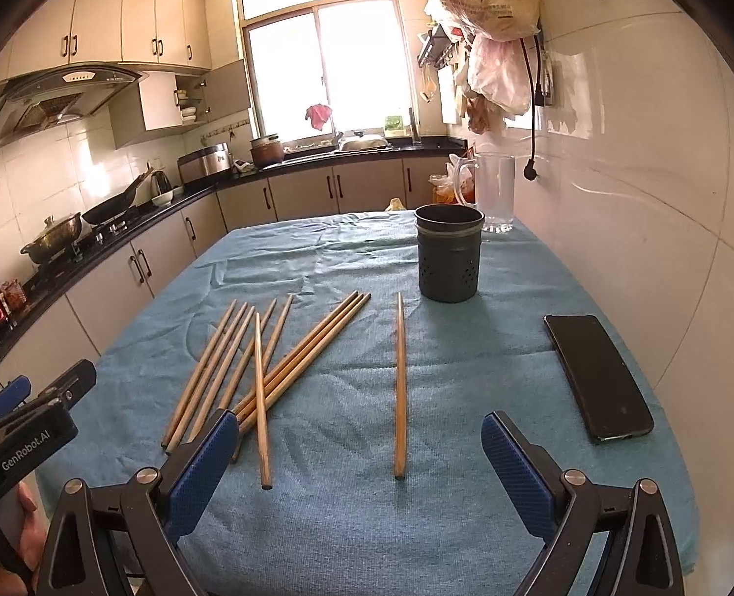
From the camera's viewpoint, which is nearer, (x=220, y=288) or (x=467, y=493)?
(x=467, y=493)

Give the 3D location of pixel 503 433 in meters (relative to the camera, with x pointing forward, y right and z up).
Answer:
(0.087, 0.047, -0.045)

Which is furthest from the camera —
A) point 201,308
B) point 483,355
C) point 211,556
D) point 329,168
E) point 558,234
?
point 329,168

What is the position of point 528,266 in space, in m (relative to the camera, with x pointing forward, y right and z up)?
(0.412, 0.246, 0.052)

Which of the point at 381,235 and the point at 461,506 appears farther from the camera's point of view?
the point at 381,235

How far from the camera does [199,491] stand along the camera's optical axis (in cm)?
6.7

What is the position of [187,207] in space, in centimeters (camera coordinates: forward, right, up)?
(133.1, -93.2, 49.8)

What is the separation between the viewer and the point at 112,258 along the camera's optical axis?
0.843 meters

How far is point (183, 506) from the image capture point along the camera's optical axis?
56 millimetres

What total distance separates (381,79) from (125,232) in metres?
1.825

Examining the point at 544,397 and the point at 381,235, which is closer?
the point at 544,397

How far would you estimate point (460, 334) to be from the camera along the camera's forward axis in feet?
0.983

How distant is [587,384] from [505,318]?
4.93 inches

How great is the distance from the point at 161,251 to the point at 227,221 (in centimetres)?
60.6

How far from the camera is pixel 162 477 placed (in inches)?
2.31

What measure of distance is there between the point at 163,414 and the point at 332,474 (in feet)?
0.614

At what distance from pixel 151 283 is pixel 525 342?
1366 mm

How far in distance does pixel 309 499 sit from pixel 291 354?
0.149m

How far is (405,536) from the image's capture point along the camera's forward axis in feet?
0.451

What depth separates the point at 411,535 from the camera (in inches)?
5.42

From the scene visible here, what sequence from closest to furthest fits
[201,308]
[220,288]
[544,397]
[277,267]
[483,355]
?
1. [544,397]
2. [483,355]
3. [201,308]
4. [220,288]
5. [277,267]

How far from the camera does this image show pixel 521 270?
1.325ft

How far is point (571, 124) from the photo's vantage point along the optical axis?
44.5cm
